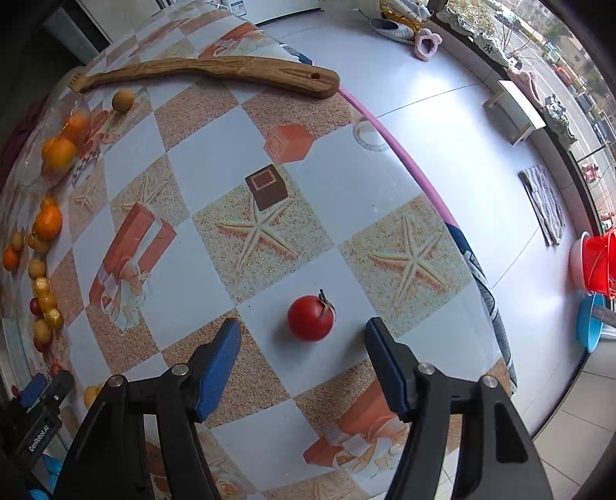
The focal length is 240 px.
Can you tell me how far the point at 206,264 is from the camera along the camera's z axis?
0.134m

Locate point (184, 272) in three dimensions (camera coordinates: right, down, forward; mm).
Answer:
(-73, 7, 135)

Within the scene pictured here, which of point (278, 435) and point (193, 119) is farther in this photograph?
point (193, 119)

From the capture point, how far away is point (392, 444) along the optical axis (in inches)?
4.32

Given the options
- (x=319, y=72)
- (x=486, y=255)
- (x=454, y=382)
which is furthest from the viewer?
(x=486, y=255)

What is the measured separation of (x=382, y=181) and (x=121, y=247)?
0.186 m

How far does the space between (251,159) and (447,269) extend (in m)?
0.138

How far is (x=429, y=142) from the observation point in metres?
0.204

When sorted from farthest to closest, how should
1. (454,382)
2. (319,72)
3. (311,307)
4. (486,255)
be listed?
1. (486,255)
2. (319,72)
3. (311,307)
4. (454,382)

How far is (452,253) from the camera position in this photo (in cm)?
12.2

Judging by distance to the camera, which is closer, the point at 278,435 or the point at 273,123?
the point at 278,435

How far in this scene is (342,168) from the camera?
133 millimetres

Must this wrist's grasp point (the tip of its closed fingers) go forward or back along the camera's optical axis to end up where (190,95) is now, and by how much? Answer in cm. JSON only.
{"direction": "forward", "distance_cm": 2.2}

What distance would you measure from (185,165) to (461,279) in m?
0.196

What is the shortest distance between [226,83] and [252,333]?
195mm

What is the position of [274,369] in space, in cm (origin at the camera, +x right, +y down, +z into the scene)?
(-1.6, 6.1, 12.5)

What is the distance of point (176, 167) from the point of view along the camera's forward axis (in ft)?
0.469

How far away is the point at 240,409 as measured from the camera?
0.123 metres

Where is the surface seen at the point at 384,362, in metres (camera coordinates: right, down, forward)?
(0.034, 0.041, 0.087)

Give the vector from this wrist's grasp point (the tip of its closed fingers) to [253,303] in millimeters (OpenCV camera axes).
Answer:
(-29, -13, 1)

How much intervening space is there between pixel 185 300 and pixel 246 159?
0.318 ft

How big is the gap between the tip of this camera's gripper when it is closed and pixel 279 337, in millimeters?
15

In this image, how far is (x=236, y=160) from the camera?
0.459 ft

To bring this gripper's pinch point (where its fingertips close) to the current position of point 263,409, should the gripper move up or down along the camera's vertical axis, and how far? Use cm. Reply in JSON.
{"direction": "down", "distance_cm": 5.3}

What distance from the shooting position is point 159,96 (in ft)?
0.506

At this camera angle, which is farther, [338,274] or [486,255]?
[486,255]

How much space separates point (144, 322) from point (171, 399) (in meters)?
0.102
